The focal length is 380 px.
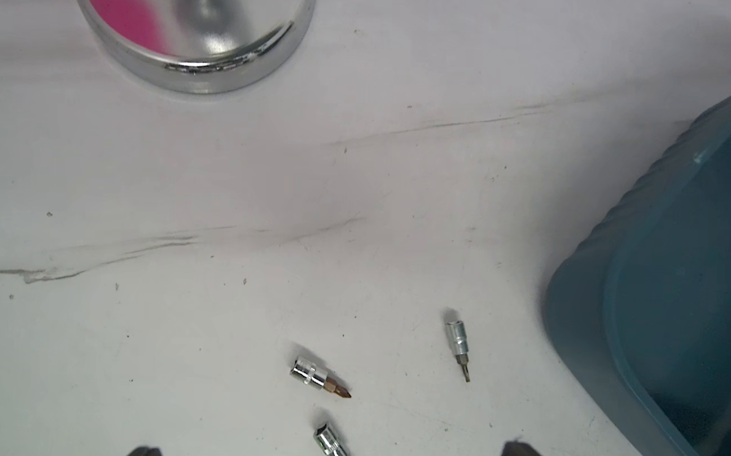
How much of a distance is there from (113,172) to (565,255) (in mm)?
285

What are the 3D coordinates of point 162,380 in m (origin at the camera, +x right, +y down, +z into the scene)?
(-0.113, 0.080, 0.196)

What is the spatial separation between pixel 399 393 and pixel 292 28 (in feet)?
0.715

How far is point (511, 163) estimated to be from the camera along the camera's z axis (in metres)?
0.268

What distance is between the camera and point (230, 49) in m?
0.217

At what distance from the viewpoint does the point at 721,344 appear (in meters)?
0.280

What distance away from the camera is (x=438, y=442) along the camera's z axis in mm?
227

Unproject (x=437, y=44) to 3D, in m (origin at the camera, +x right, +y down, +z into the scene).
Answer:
(0.046, -0.116, 0.270)

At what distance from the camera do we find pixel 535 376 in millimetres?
248

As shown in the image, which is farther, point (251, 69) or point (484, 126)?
point (484, 126)

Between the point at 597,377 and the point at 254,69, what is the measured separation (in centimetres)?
25.1

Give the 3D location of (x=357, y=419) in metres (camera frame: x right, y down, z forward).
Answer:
(-0.006, 0.104, 0.218)

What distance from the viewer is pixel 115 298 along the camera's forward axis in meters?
0.196

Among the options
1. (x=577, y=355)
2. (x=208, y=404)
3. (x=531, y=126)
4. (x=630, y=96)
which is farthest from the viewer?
(x=630, y=96)

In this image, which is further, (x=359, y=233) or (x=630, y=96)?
(x=630, y=96)

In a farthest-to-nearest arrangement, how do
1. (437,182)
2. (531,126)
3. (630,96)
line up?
(630,96) → (531,126) → (437,182)

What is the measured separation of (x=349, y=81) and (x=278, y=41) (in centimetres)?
5.0

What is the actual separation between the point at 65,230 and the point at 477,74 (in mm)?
274

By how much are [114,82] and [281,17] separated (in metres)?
0.108

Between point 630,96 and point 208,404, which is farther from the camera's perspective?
point 630,96

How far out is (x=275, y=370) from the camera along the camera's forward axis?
0.212 m

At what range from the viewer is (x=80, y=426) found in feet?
0.598

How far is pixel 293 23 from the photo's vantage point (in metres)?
0.235
